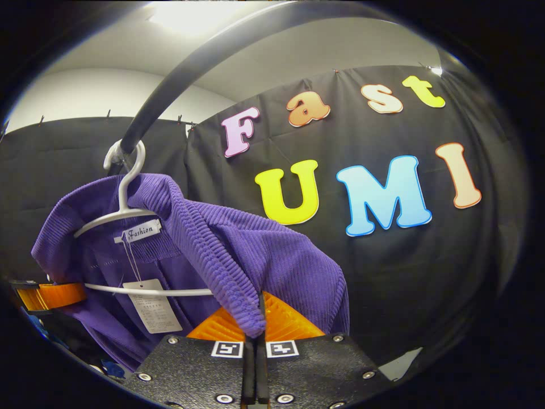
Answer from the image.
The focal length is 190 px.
depth of the surface at x=367, y=143
Report lengths in metres.
0.673 m
depth of the surface at x=194, y=126
Report lengths in metres.
1.197 m
depth of the surface at x=204, y=260
Report lengths in metres.
0.107 m
depth of the surface at x=377, y=235
Report lengths in metres.
0.636 m
depth of the surface at x=268, y=148
Report lengths in metres.
0.910 m
depth of the surface at x=356, y=323
Report lengths in metres.
0.615 m
How far does the surface at x=166, y=314 lie from the point of view of this shot? Report lengths in metres.
0.146 m
The surface at x=166, y=314 from the surface at x=194, y=126, distance? Report lengths in metres.
1.424 m
